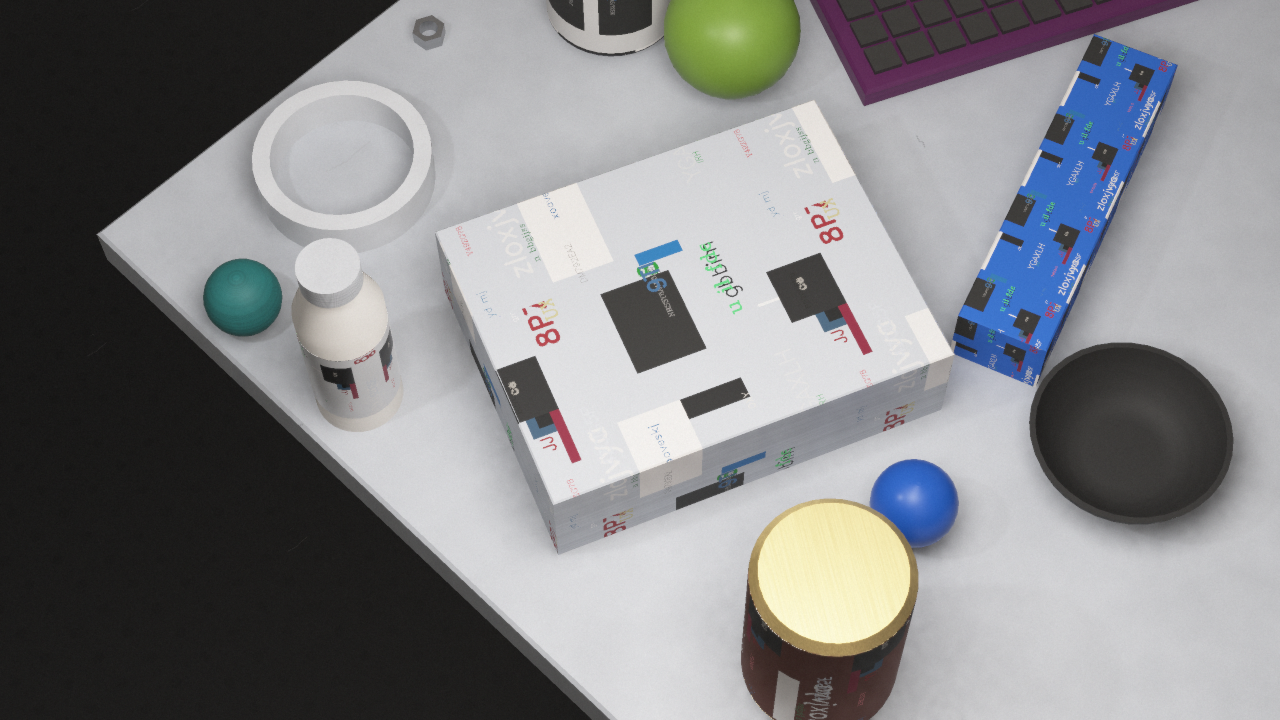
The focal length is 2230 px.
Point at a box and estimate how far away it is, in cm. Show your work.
Pixel: (691, 323)
Opposite edges: (490, 396), (893, 243)
Size in the image = sqrt((893 - 490)^2 + (396 - 243)^2) = 431 px
Physical size ≈ 21.3 cm
Depth = focal length * physical size / size in the image = 2230 * 21.3 / 431 = 110.2 cm
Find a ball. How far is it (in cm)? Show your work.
Pixel: (242, 297)
Opposite edges: (215, 325), (269, 270)
Size in the image = sqrt((269 - 215)^2 + (325 - 270)^2) = 77 px
Physical size ≈ 3.9 cm
Depth = focal length * physical size / size in the image = 2230 * 3.9 / 77 = 112.9 cm
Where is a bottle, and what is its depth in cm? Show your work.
Pixel: (345, 338)
Opposite edges: (300, 345), (389, 324)
Size in the image = sqrt((389 - 300)^2 + (345 - 324)^2) = 91 px
Physical size ≈ 4.3 cm
Depth = focal length * physical size / size in the image = 2230 * 4.3 / 91 = 105.4 cm
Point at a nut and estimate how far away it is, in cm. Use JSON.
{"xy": [425, 26], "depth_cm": 124.1}
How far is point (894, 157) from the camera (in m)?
1.201
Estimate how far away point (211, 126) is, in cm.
219.2
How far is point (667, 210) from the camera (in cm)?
111.6
